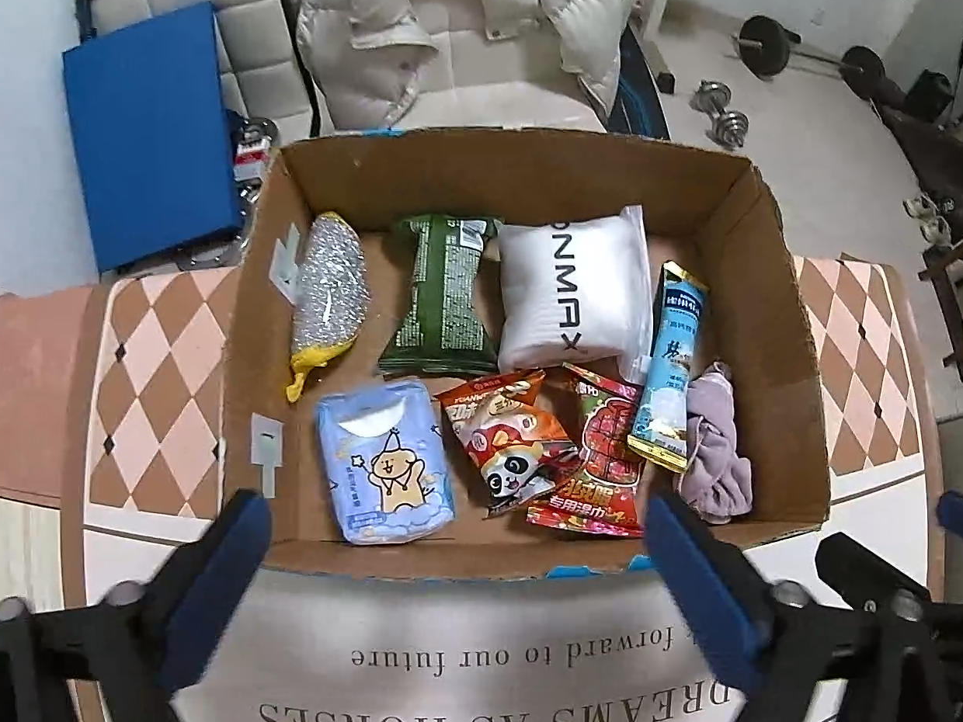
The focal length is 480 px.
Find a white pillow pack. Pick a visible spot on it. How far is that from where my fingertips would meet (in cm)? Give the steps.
Where the fingertips would meet: at (453, 476), depth: about 13.1 cm
White pillow pack: at (572, 295), depth: about 29.4 cm
Ahead = object depth - fingertip depth = 29.4 - 13.1 = 16.3 cm
Right of the fingertips: about 7.5 cm
Down from the fingertips: about -7.1 cm
Straight-line distance = sqrt(ahead^2 + right^2 + down^2) = sqrt(16.3^2 + 7.5^2 + (-7.1)^2) = 19.3 cm
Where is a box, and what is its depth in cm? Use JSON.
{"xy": [794, 373], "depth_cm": 24.6}
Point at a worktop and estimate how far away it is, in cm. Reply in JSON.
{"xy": [452, 683], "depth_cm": 27.4}
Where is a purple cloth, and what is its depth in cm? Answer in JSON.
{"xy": [716, 450], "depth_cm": 27.2}
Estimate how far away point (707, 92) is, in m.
1.32
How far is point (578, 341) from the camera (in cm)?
29.5
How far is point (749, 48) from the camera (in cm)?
145.2
